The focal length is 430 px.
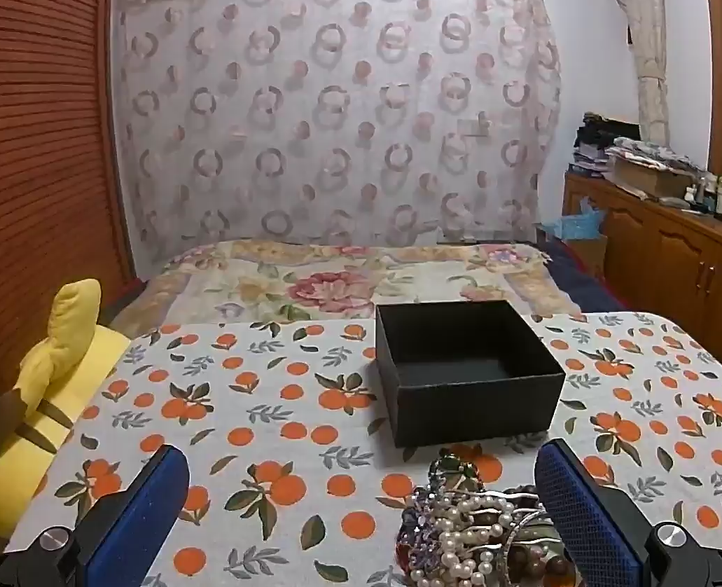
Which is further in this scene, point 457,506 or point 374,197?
point 374,197

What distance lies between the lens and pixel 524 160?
2.132 metres

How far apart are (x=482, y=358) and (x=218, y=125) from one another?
6.585 feet

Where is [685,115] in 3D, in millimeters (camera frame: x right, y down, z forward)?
(1626, -938, 1584)

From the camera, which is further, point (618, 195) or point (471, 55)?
point (471, 55)

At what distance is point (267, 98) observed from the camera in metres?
1.959

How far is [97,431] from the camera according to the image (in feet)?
0.996

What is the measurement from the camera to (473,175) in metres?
2.180

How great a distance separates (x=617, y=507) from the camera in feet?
0.227

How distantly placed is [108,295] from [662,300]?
6.643 ft

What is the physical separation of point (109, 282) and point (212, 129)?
3.830ft

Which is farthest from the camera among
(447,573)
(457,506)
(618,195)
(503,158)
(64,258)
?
(503,158)

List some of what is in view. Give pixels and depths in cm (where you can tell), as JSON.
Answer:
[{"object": "pearl strand", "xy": [462, 549]}, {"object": "open black box", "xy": [466, 371]}, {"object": "orange-print cloth", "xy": [251, 408], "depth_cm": 34.5}]

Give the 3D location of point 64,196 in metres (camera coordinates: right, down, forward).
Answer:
(-0.750, -0.261, 0.888)

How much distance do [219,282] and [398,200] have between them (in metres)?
1.252

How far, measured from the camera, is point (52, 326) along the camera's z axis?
0.475 meters

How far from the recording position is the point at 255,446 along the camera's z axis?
11.92 inches

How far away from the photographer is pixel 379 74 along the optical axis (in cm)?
196.4
